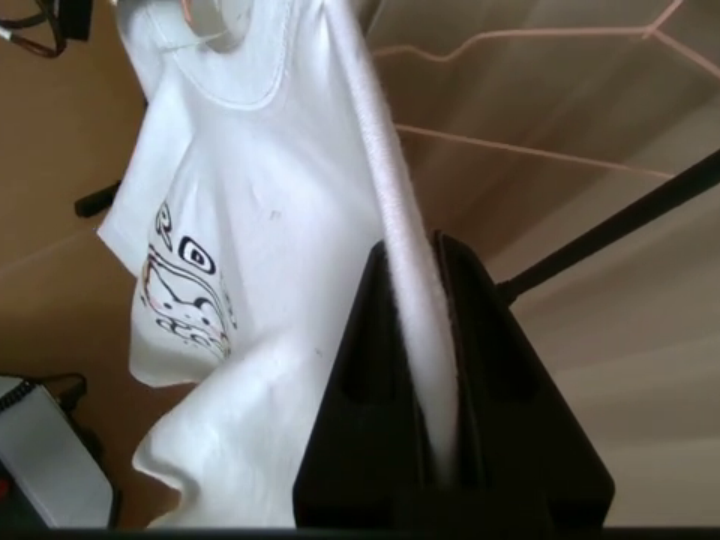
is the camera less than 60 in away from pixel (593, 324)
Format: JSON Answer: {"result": true}
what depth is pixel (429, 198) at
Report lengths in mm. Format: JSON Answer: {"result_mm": 879}
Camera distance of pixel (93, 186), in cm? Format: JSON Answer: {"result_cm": 116.1}
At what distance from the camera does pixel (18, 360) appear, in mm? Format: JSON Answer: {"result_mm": 995}
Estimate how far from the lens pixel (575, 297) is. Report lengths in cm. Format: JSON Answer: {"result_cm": 76.8}
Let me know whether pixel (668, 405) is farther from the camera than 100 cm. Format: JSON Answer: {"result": false}
